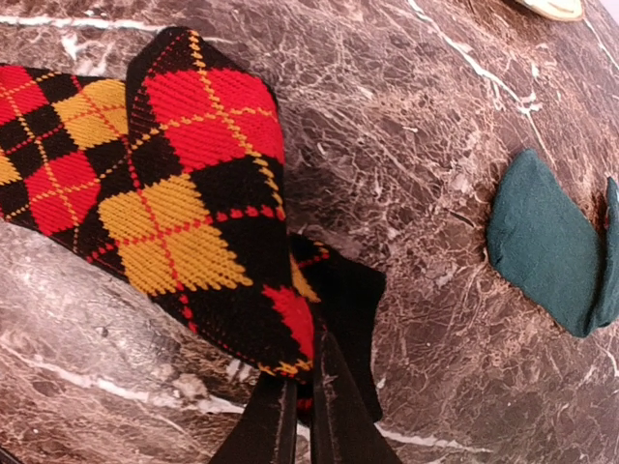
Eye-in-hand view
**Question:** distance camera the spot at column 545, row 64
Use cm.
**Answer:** roughly 19.3 centimetres

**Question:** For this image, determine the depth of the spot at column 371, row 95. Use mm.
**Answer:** roughly 154 millimetres

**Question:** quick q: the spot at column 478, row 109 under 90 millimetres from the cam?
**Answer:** no

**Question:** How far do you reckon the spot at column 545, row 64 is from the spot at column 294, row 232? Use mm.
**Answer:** roughly 248 millimetres

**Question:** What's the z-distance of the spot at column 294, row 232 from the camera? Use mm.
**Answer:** roughly 140 millimetres

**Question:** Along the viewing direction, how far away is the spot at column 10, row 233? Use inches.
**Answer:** roughly 4.4 inches

